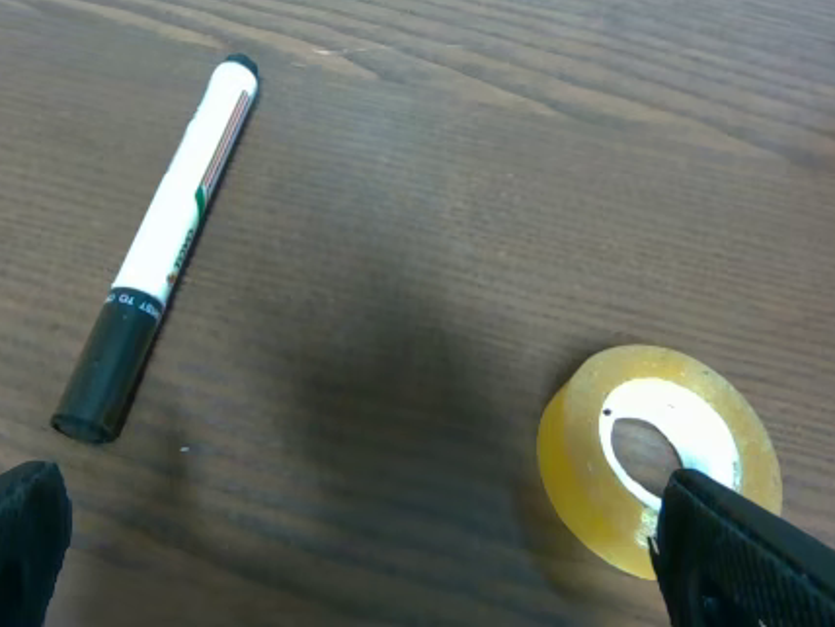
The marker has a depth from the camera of 0.16 meters.
